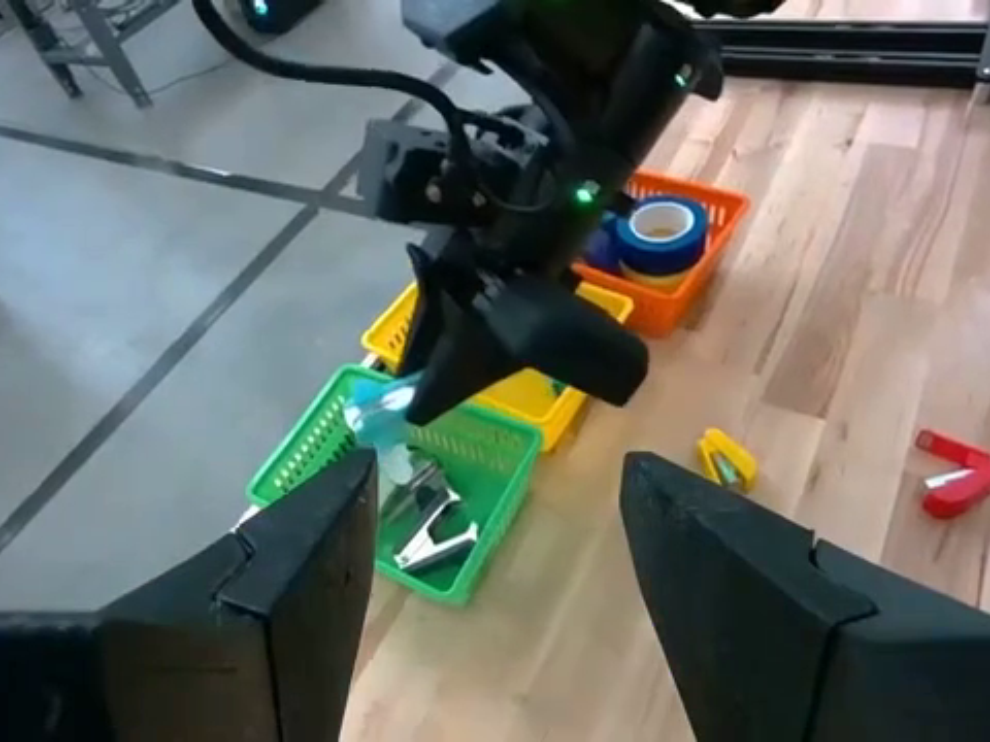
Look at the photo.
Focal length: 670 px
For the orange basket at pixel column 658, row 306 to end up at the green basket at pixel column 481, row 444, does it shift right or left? Left
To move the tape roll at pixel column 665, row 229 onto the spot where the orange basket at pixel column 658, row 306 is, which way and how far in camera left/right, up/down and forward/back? Left 0.015 m, down 0.059 m and back 0.033 m
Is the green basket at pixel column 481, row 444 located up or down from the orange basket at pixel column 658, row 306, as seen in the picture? Down
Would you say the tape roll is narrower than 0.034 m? No
